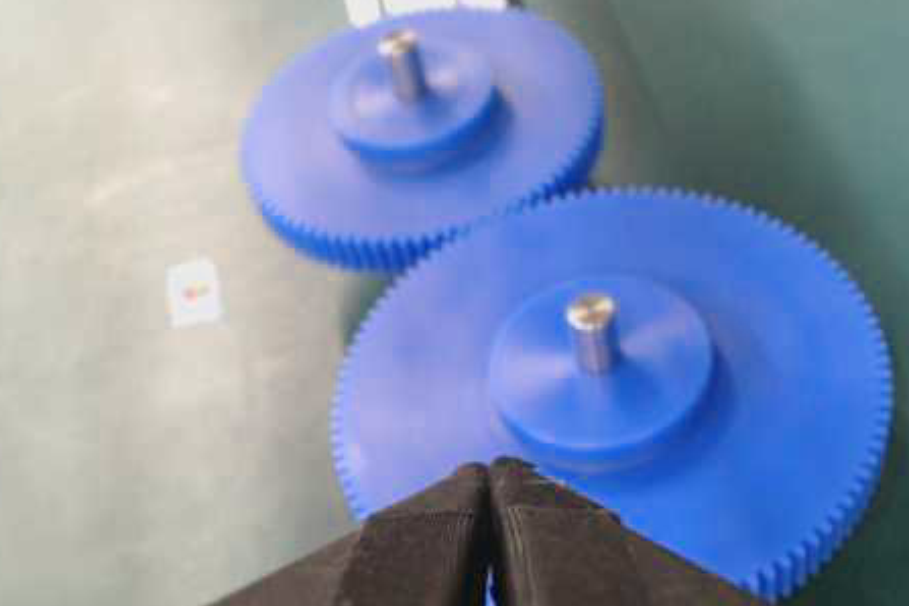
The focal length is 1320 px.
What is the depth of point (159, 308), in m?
0.475
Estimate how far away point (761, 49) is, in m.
0.502
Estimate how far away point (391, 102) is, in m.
0.422
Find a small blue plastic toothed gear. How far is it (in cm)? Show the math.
Position in the image: (415, 127)
Edge pixels: (259, 203), (583, 50)
Size in the image = √((583 - 259)² + (203 - 50)²) = 358 px
True size ≈ 11.9 cm
Depth = focal length × true size / size in the image = 1320 × 11.9 / 358 = 43.9 cm
